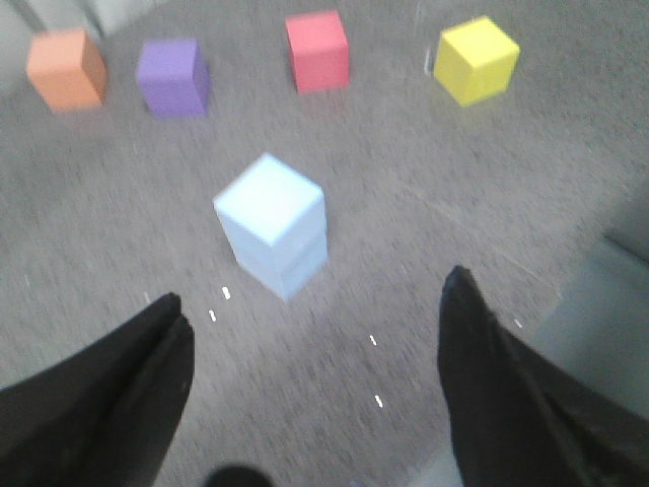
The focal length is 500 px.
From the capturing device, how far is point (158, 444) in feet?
0.306

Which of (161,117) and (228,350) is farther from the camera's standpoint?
(161,117)

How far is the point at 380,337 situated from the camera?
0.429 meters

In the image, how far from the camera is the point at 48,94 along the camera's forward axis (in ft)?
1.860

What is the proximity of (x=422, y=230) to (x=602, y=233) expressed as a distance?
6.62 inches

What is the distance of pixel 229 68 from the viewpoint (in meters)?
0.612

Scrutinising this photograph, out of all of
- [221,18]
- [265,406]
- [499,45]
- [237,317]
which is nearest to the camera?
[265,406]

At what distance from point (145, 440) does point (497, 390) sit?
6.3 cm

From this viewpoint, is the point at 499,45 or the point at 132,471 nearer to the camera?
the point at 132,471

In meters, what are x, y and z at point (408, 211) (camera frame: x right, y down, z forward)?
(0.083, -0.009, 0.495)

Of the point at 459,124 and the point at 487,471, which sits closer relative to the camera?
the point at 487,471

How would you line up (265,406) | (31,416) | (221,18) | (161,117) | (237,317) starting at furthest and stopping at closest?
(221,18), (161,117), (237,317), (265,406), (31,416)

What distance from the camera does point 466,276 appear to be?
0.360 feet

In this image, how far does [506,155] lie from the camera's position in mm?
526

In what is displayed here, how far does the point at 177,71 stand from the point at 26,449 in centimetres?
51.6

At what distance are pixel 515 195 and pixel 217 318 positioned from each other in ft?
1.027

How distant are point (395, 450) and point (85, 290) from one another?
30.8cm

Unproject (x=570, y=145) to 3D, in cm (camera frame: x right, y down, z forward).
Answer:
(25.9, -8.0, 53.0)

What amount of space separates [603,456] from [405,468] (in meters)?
0.350

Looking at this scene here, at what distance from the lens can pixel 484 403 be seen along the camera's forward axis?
9.3 cm

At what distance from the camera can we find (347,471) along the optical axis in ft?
1.239

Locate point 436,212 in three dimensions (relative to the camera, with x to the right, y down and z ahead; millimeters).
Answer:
(110, -8, 493)

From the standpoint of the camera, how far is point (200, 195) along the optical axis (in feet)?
1.691
